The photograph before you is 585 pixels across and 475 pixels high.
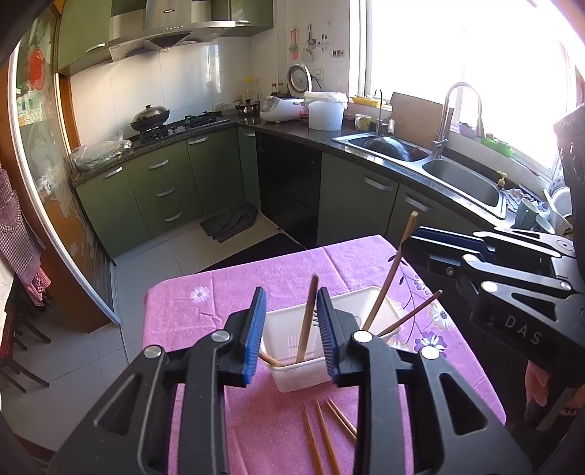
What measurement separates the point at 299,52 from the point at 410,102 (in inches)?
39.46

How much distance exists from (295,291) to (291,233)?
113.1 cm

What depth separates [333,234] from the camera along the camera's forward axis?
1.170 metres

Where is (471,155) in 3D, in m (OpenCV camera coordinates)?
(0.935, -0.434, 0.821)

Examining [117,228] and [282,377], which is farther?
[117,228]

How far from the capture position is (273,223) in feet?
5.929

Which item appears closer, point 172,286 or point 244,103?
point 172,286

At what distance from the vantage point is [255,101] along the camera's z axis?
175.3 cm

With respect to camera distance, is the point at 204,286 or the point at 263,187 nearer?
the point at 204,286

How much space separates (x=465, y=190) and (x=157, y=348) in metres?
1.163

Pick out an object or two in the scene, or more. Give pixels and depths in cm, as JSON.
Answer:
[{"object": "white basket", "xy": [364, 299], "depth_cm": 24.0}]

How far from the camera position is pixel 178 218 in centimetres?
162.8

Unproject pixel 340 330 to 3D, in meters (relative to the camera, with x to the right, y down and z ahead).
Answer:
(0.020, 0.035, 0.081)

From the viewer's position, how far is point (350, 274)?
1.518 ft

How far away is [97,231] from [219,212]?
1.056 meters

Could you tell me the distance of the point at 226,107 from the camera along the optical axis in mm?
1743

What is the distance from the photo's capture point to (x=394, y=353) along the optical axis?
0.222 ft

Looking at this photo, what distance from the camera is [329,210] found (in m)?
1.112
